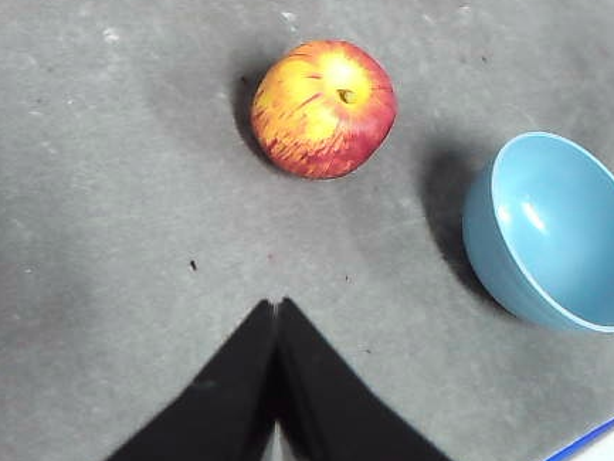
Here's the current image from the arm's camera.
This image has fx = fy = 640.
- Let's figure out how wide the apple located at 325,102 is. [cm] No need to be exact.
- 8 centimeters wide.
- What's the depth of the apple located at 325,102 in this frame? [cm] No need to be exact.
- About 33 centimeters from the camera.
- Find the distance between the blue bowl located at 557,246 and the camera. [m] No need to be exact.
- I'd say 0.43 meters.
